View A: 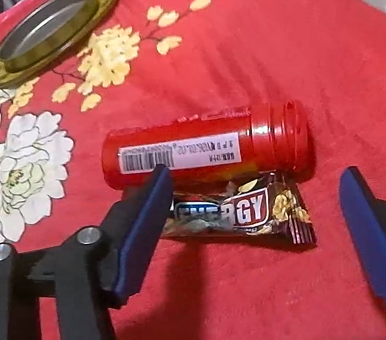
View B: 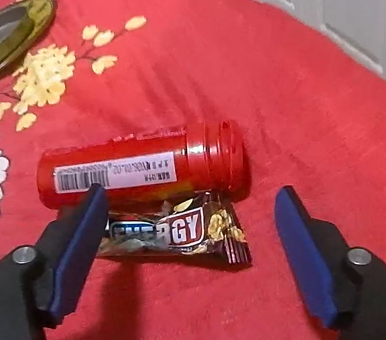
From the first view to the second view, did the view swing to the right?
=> yes
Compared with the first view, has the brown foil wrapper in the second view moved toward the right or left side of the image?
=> left
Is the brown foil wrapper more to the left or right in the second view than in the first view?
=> left
